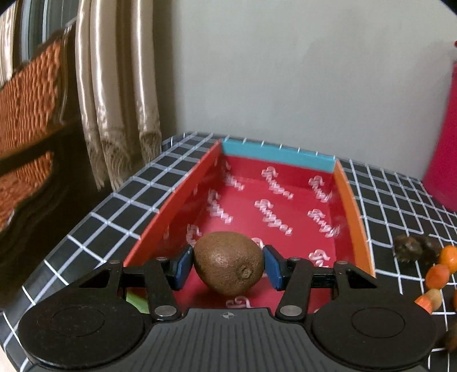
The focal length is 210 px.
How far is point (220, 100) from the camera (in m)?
0.470
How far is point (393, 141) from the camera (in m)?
0.360
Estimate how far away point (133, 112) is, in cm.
46.6
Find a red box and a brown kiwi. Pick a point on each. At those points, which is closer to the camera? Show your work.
Red box: pixel (354, 217), depth ~ 17.3 cm
Brown kiwi: pixel (228, 263), depth ~ 12.2 cm
Compare the depths: 12.2 < 17.3
Closer: brown kiwi
